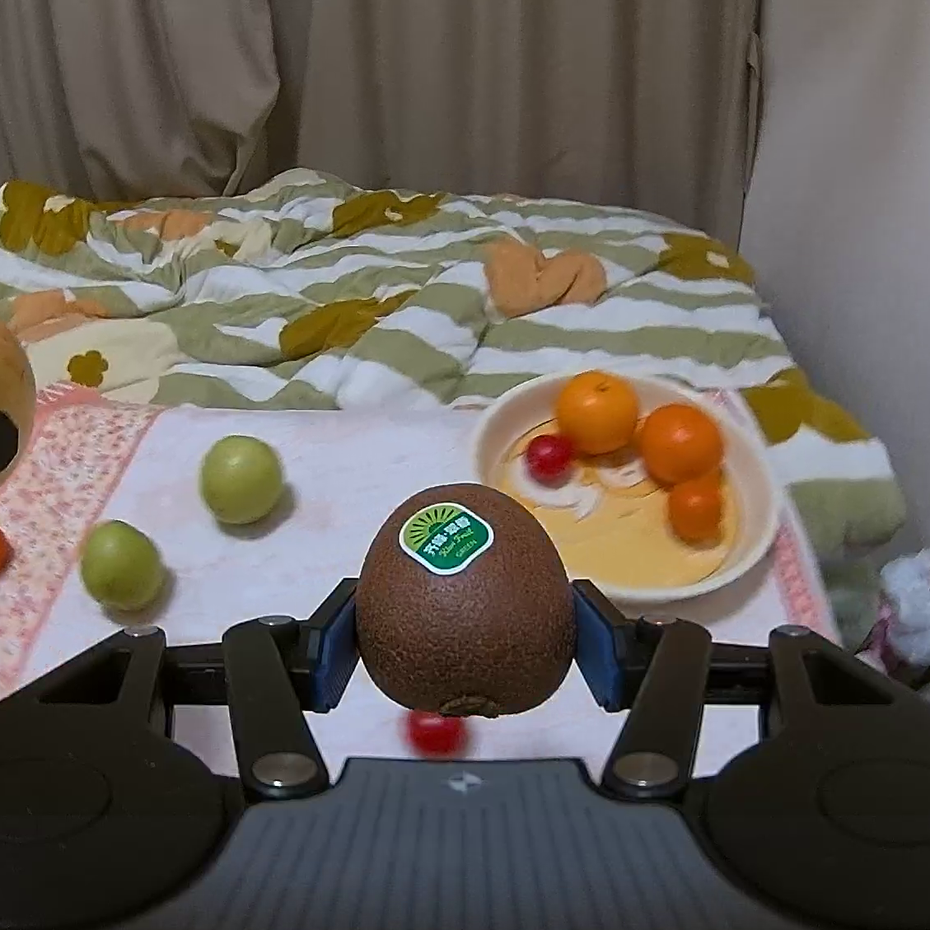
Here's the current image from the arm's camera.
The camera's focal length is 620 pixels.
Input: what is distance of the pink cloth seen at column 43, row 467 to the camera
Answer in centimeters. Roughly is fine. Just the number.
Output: 41
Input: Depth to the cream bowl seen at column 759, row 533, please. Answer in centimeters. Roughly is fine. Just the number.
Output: 34
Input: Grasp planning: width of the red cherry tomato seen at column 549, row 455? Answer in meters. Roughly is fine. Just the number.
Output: 0.03
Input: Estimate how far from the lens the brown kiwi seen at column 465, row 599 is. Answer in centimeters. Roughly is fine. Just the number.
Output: 11
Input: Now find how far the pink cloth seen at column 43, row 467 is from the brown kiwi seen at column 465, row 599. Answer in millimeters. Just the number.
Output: 442
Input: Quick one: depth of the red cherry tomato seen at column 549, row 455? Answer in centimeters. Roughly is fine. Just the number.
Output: 39
